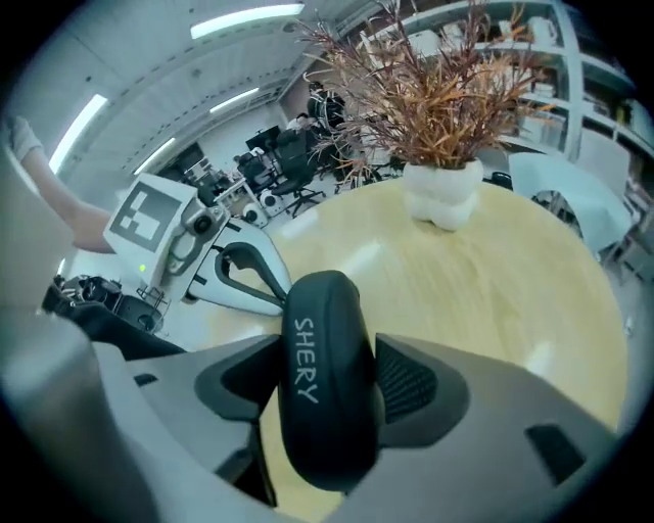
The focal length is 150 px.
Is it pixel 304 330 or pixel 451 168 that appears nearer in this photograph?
pixel 304 330

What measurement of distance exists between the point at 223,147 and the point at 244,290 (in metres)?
6.03

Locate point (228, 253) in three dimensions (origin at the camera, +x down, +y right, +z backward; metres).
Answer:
(-0.005, -0.106, -0.151)

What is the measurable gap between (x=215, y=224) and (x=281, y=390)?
15.1cm

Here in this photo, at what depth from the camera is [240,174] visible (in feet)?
9.14

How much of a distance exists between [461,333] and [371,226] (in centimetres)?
18.5

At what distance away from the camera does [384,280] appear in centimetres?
16.2

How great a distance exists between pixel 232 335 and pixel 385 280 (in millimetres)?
214

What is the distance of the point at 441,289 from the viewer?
0.424 feet

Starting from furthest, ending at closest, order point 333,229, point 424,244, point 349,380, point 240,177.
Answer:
point 240,177 > point 333,229 > point 424,244 > point 349,380

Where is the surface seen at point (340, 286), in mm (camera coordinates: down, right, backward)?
(19, 10, -104)

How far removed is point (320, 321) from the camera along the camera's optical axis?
0.09 m

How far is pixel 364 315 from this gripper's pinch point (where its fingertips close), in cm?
5.8

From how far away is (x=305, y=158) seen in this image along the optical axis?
1731 millimetres

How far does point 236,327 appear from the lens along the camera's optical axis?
7.47 inches

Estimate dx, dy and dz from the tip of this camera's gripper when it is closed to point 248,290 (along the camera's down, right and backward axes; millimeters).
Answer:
(-22, -68, -32)

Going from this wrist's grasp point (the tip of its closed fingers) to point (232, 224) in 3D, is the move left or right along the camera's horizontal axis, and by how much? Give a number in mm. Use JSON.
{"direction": "left", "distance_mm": 94}

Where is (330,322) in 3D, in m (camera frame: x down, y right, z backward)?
(0.038, 0.003, -0.088)

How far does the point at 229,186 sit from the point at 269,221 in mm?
1094

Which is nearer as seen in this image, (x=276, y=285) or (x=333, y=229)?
(x=276, y=285)

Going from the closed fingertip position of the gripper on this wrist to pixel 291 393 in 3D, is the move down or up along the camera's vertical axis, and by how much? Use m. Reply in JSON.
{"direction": "down", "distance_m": 0.023}

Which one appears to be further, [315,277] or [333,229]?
[333,229]

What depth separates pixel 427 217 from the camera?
0.602 feet

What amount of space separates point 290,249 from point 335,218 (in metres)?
0.11

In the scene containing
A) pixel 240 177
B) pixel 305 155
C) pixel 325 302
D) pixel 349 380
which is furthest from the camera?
pixel 240 177

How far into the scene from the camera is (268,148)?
425.7 cm

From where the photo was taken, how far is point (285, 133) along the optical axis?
1714mm
